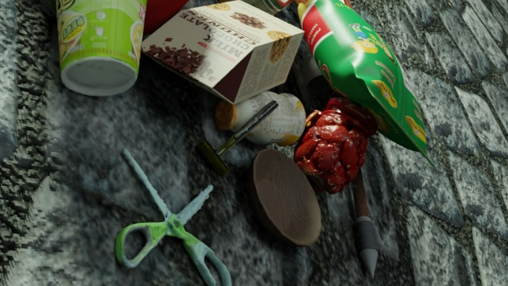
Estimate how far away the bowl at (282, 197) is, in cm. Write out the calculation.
Edge pixels: (265, 148), (307, 246)
Actual size across the line of sight ≈ 11.9 cm
Size in the image = sqrt((307 - 265)^2 + (246 - 148)^2) = 107 px
Focal length ≈ 770 px
Distance from the camera = focal length * actual size / size in the image = 770 * 11.9 / 107 = 85.6 cm
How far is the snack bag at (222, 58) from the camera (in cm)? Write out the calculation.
Edge pixels: (167, 20), (287, 79)
Actual size across the line of sight ≈ 14.7 cm
Size in the image = sqrt((287 - 167)^2 + (79 - 20)^2) = 134 px
Distance from the camera = focal length * actual size / size in the image = 770 * 14.7 / 134 = 84.5 cm
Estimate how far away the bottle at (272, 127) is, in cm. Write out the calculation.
Edge pixels: (214, 115), (306, 118)
Actual size across the line of sight ≈ 10.7 cm
Size in the image = sqrt((306 - 214)^2 + (118 - 115)^2) = 92 px
Distance from the camera = focal length * actual size / size in the image = 770 * 10.7 / 92 = 89.6 cm
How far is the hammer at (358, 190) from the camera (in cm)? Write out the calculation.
Edge pixels: (306, 55), (377, 265)
Actual size across the line of sight ≈ 30.1 cm
Size in the image = sqrt((377 - 306)^2 + (265 - 55)^2) = 222 px
Distance from the camera = focal length * actual size / size in the image = 770 * 30.1 / 222 = 104.4 cm
